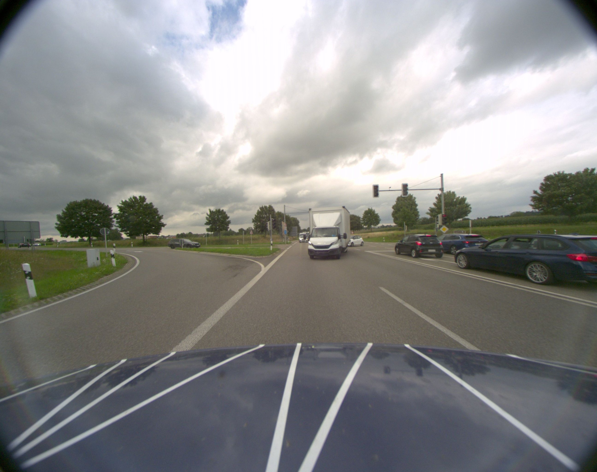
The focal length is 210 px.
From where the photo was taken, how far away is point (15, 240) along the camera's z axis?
25.4 meters

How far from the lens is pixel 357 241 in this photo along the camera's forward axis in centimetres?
2778

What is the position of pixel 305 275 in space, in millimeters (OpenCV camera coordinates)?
(229, 1562, 8805)

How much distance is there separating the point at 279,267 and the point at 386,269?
17.5 ft

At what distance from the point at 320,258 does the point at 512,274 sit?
33.0 ft

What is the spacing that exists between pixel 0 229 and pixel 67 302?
33548 millimetres

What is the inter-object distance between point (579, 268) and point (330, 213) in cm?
1168

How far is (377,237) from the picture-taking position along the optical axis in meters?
52.3

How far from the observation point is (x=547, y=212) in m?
43.5

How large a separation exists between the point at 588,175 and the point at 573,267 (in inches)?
2299

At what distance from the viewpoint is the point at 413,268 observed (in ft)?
32.9

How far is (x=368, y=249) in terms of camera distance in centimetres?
2212

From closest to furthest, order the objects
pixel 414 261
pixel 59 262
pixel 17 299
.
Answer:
pixel 17 299
pixel 414 261
pixel 59 262

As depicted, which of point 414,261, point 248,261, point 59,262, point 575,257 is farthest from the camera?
point 59,262

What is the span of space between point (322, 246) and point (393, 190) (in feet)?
41.8

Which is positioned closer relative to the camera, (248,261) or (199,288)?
(199,288)

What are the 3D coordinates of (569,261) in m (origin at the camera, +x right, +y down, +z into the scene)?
(6.83, 0.60, 5.31)

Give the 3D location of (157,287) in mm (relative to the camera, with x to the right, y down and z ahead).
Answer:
(-5147, 1782, 7575)

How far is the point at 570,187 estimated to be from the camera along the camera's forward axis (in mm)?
37609

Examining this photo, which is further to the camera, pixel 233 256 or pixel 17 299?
pixel 233 256

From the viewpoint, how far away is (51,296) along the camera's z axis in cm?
676

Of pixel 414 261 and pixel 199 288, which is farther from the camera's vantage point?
pixel 414 261

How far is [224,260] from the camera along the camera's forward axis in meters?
14.9
